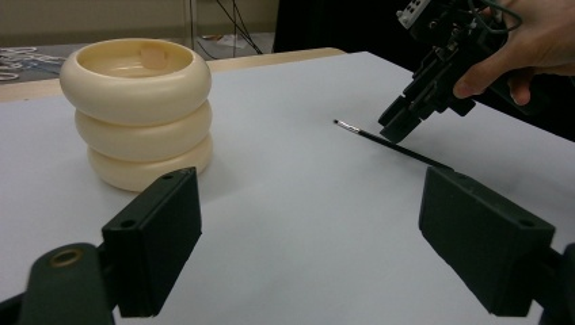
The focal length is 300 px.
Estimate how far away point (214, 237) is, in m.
0.221
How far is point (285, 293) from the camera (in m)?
0.196
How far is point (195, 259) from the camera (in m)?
0.205
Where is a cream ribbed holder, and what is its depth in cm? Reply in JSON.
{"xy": [136, 80], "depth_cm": 19.3}
